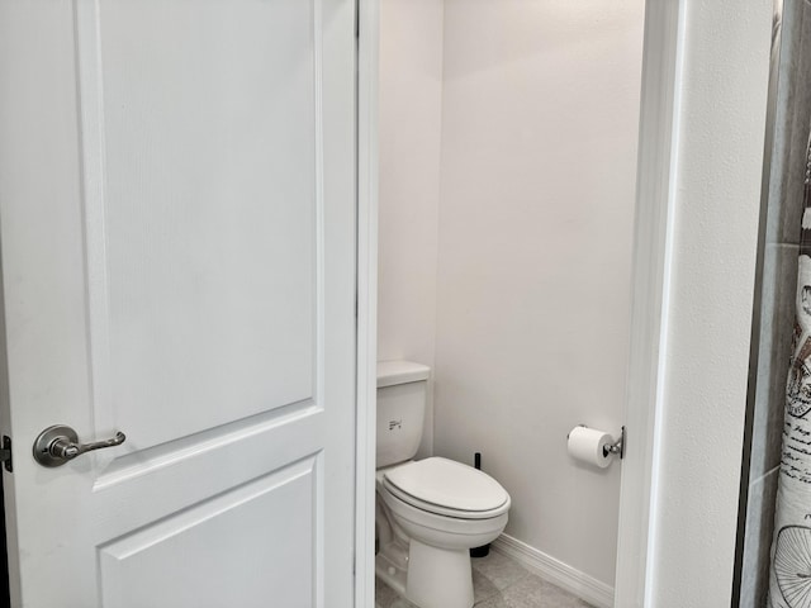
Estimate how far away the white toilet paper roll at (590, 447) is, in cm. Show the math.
Edges: (566, 443), (612, 456)
Real span ≈ 16.6 cm
Apparent span = √((612 − 566)² + (456 − 443)²) = 48 px
Focal length ≈ 500 px
Depth = focal length × real span ÷ apparent span = 500 × 16.6 ÷ 48 = 172.9 cm
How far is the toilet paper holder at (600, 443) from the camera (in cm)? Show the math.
Edges: (567, 445), (624, 445)
Real span ≈ 19.9 cm
Apparent span = 624 − 567 = 57 px
Depth = focal length × real span ÷ apparent span = 500 × 19.9 ÷ 57 = 174.6 cm
